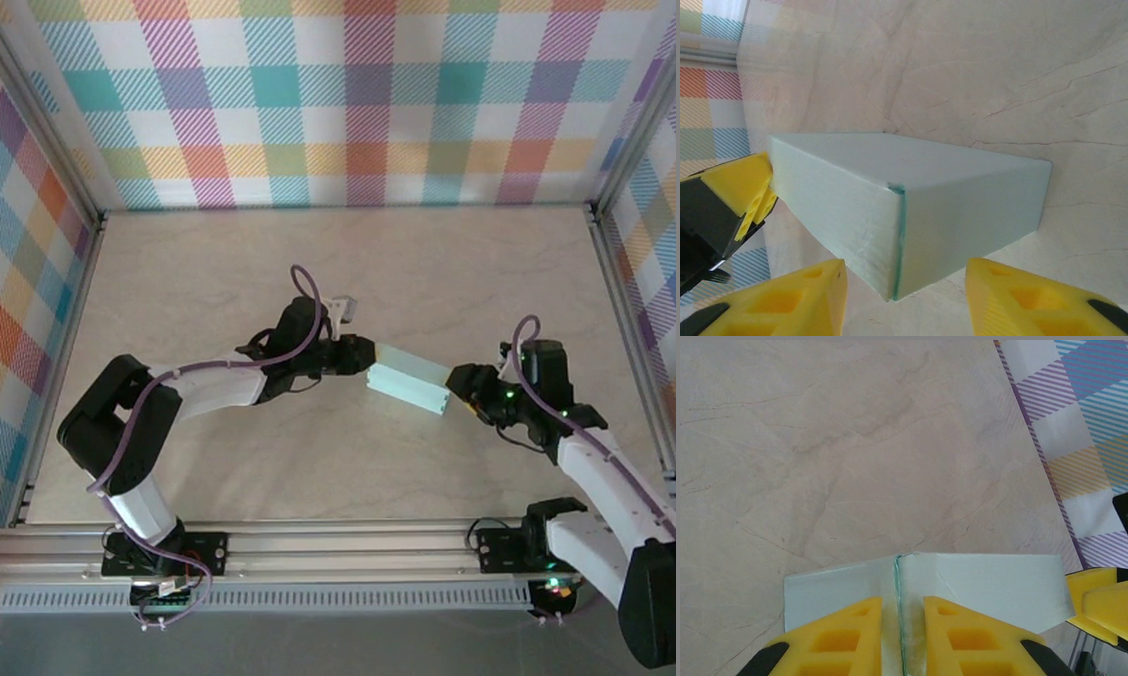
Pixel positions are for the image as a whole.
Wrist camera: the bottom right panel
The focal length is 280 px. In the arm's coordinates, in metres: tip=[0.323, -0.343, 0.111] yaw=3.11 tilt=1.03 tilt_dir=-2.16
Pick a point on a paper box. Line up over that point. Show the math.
Paper box: pixel (988, 585)
Where the gripper would land: (902, 612)
Offset right in the picture ≈ 0.048 m
Offset up in the picture ≈ 0.011 m
Picture right, in the arm's axes = (cos(yaw), sin(yaw)) = (cos(3.11), sin(3.11)) = (-1.000, 0.032)
Picture up, in the arm's axes = (-sin(yaw), cos(yaw)) = (-0.032, -1.000)
Move = offset right × picture right + offset up × picture up = 0.048 × (-1.000, 0.032) + 0.011 × (-0.032, -1.000) = (-0.048, -0.009) m
Target = tip + move = (0.323, -0.343) + (-0.048, -0.009) = (0.275, -0.352) m
Distance to move = √((-0.048)² + (-0.009)²) = 0.049 m
Lined up before moving (within 0.02 m)? 0.049 ≥ 0.02, so no
